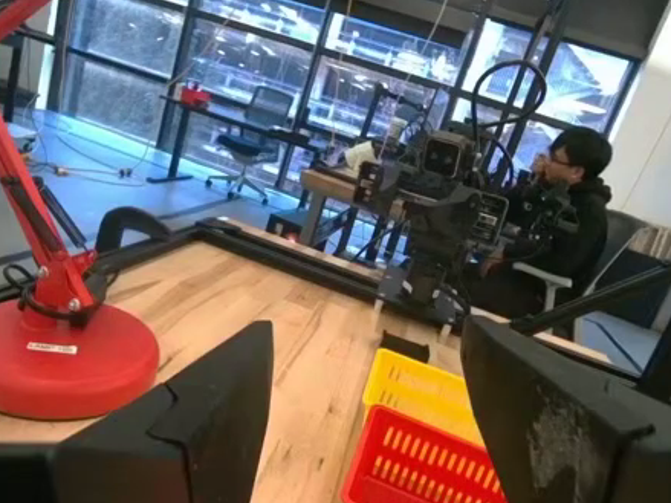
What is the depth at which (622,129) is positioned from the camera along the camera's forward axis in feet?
11.641

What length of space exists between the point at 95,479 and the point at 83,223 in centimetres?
336.4

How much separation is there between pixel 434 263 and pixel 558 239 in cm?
141.7

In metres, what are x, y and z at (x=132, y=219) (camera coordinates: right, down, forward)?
(-0.286, -0.045, 0.691)

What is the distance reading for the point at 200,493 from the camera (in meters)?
0.062

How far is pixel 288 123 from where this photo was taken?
171.08 inches

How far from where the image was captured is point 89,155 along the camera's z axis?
4397 mm

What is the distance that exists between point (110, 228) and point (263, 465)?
463 mm

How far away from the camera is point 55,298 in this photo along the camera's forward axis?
14.76 inches

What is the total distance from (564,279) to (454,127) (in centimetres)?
154.8

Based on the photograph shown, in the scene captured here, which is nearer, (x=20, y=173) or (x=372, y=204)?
(x=20, y=173)

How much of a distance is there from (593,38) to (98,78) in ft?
14.254

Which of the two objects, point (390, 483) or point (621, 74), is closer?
point (390, 483)

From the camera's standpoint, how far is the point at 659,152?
11.524 feet

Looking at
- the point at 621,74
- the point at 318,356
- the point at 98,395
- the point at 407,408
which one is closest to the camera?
the point at 98,395

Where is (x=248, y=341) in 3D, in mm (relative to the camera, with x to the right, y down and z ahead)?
(-16, 16, 90)

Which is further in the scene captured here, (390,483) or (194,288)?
(194,288)

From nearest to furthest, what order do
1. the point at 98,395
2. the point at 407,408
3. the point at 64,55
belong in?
the point at 98,395
the point at 407,408
the point at 64,55

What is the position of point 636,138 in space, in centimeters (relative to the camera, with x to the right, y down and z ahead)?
(215.3, -80.9, 353.6)

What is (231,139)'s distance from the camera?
4482mm

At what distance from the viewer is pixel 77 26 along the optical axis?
4676 millimetres

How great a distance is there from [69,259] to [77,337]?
0.214 ft

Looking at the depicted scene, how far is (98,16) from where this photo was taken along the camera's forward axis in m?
4.625
